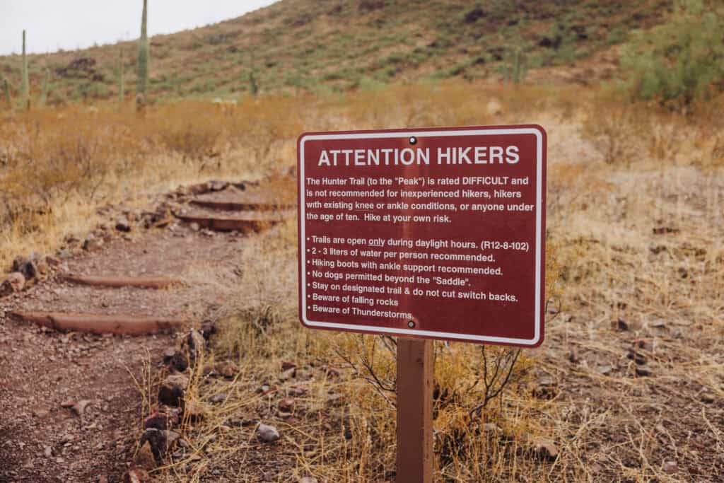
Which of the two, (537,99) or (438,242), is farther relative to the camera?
(537,99)

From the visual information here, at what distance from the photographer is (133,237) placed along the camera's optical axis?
21.4 feet

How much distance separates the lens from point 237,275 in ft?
17.1

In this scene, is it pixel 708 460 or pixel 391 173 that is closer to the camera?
pixel 391 173

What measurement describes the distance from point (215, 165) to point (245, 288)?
593 centimetres

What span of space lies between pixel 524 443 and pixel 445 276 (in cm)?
137

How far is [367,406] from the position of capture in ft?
10.3

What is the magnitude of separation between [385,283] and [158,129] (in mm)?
9334

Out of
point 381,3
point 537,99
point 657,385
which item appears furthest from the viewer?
point 381,3

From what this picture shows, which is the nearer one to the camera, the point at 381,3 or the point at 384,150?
the point at 384,150

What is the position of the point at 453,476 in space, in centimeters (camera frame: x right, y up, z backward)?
(40, -102, -266)

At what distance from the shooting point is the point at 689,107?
11953 millimetres

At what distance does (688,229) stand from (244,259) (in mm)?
4135

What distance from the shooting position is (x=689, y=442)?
2869mm

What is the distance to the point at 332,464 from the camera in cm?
281

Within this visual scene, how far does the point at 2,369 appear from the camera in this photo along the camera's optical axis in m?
3.92

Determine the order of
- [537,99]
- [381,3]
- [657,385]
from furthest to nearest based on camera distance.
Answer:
[381,3]
[537,99]
[657,385]

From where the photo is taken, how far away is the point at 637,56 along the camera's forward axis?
13.9 meters

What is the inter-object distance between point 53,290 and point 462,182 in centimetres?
424

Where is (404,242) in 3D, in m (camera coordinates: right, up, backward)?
(0.14, 0.00, -2.07)

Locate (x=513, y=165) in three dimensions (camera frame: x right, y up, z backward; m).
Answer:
(0.47, 0.23, -1.90)

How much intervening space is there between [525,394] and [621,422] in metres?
0.48

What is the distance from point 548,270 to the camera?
3438 millimetres
